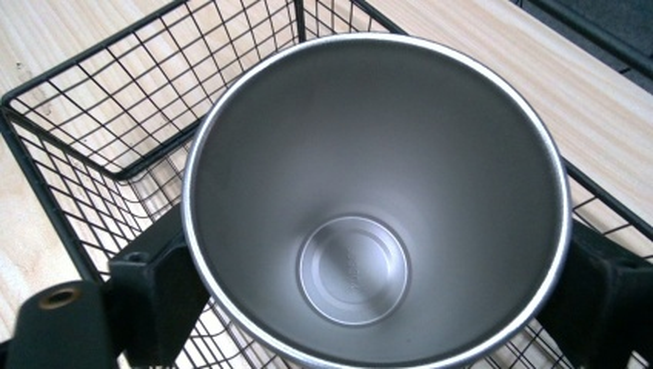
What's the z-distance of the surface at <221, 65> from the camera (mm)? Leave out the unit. 231
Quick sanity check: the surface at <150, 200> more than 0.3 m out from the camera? no
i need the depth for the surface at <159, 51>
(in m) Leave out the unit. 0.237
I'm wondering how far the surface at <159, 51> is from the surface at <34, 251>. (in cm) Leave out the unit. 14.9
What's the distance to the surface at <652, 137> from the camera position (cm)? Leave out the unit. 20.6
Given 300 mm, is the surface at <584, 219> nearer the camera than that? yes
